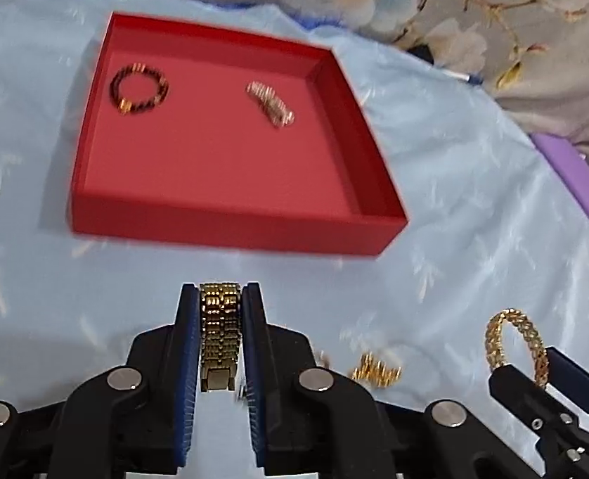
> The spot at (440, 385) is it farther from camera than the gold watch seen at (219, 334)? Answer yes or no.
yes
> Which one is more in the foreground, the spot at (67, 321) or the spot at (123, 162)?
spot at (67, 321)
> Along the viewing direction, how far away is the spot at (162, 362) (cm)? Digits only.
8.2
> Next, the distance between the spot at (136, 268) and the gold watch seen at (219, 334). Measure in cm. Digits only.
17.4
> Give an estimate of the distance between the spot at (110, 326) and the spot at (123, 162). Measure in cm. Digits only.
14.1
> How far away from the viewer does the spot at (48, 257) sit (cm)? Digits only.
24.5
> Tell me how far into the scene the spot at (136, 268) sits, measured from the camera. Measure in cm. Digits only.
26.9
> Need depth of the spot at (110, 326) from the camera. Measure in cm. Digits only.
23.7
